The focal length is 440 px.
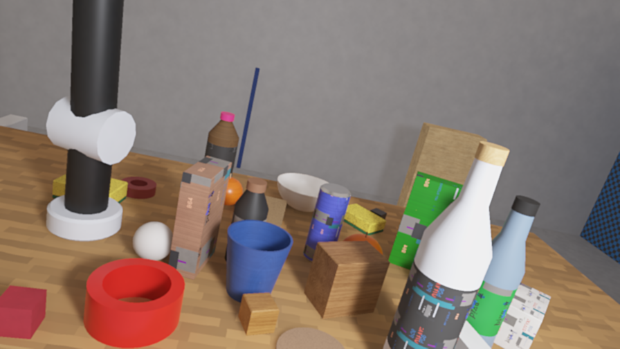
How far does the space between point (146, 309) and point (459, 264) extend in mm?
338

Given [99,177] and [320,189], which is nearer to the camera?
[99,177]

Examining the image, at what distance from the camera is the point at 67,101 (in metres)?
0.624

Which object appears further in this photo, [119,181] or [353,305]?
[119,181]

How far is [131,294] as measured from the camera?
558mm

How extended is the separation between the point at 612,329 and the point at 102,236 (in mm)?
879

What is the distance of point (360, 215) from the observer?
937mm

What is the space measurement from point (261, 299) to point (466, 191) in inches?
11.15

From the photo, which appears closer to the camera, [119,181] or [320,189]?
[320,189]

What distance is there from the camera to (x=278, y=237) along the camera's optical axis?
25.18 inches

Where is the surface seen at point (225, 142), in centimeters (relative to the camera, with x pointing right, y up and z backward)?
(-17.9, 6.8, -92.8)

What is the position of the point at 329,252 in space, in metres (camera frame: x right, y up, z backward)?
(0.026, -0.108, -0.608)

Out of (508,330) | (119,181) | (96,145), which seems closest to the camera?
(96,145)

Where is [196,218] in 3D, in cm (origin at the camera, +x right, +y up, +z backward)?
(-15.4, -6.0, -59.6)

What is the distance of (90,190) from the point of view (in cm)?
64.6

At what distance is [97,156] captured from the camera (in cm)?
61.4

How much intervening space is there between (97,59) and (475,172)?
1.620 ft

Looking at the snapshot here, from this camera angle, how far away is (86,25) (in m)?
0.563

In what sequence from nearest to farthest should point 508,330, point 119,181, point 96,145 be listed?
point 96,145
point 508,330
point 119,181

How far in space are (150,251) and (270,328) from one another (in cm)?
20.5

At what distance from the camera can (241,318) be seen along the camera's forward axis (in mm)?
559

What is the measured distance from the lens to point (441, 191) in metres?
0.761

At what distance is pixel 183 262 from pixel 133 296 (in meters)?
0.081
